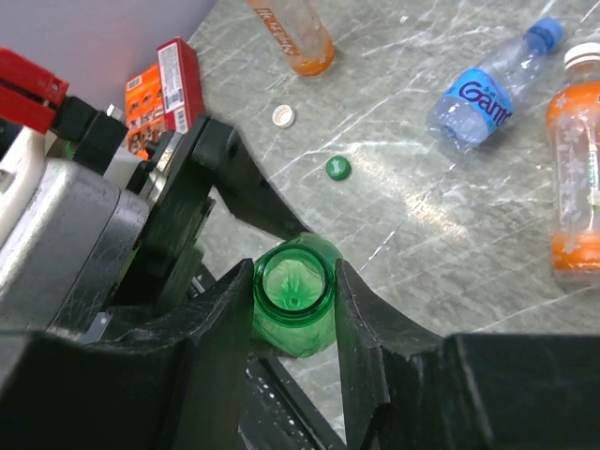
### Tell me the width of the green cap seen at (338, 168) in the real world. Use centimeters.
The real width of the green cap seen at (338, 168) is roughly 3.1 cm.

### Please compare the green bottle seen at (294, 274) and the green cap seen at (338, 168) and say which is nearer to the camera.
Of the green bottle seen at (294, 274) and the green cap seen at (338, 168), the one in front from the camera's view is the green bottle.

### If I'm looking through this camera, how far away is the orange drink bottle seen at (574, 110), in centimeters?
From the lens, the orange drink bottle seen at (574, 110) is about 32.6 cm away.

